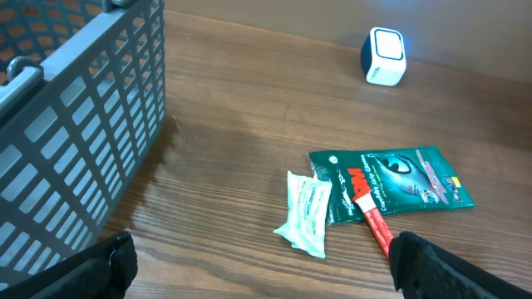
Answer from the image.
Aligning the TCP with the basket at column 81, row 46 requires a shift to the left.
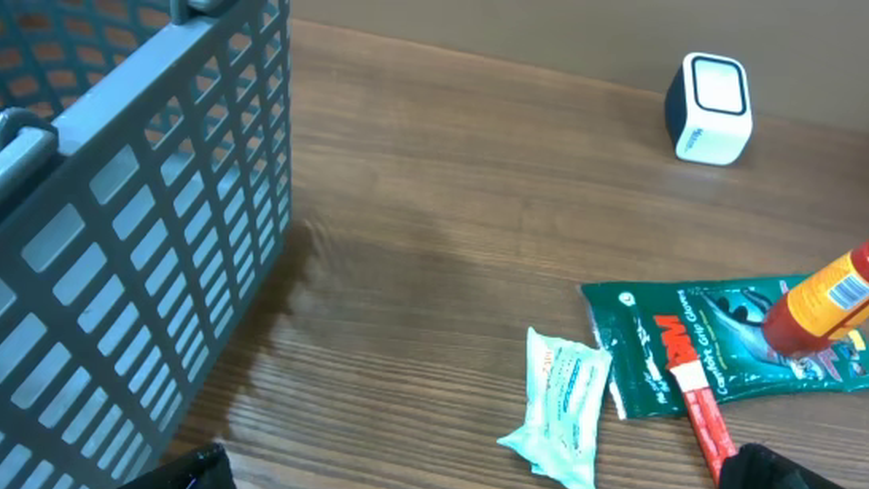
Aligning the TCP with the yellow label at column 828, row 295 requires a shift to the right.
